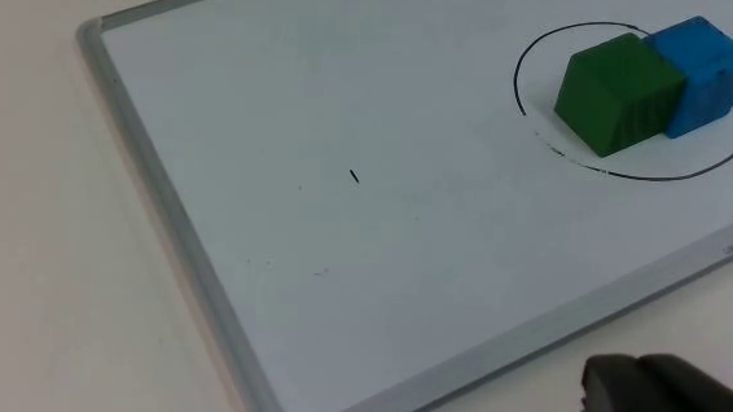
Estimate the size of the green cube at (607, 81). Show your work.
Physical size ≈ 7.3 cm
Edge pixels: (579, 53), (657, 132)
Apparent size = √((657 - 579)² + (132 - 53)²) = 111 px
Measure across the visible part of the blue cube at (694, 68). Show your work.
Physical size ≈ 6.7 cm
Edge pixels: (685, 22), (706, 123)
Apparent size = √((706 - 685)² + (123 - 22)²) = 103 px
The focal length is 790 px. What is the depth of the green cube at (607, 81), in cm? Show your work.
Distance = focal length × physical size / apparent size = 790 × 7.3 / 111 = 52.0 cm
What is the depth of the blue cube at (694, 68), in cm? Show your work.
Distance = focal length × physical size / apparent size = 790 × 6.7 / 103 = 51.4 cm
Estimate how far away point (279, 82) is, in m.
0.570
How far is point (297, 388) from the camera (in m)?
0.415
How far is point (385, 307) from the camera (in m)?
0.445
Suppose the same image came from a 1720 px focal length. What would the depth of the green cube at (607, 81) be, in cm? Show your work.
Distance = focal length × physical size / apparent size = 1720 × 7.3 / 111 = 113.1 cm
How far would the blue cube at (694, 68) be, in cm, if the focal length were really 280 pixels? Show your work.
Distance = focal length × physical size / apparent size = 280 × 6.7 / 103 = 18.2 cm
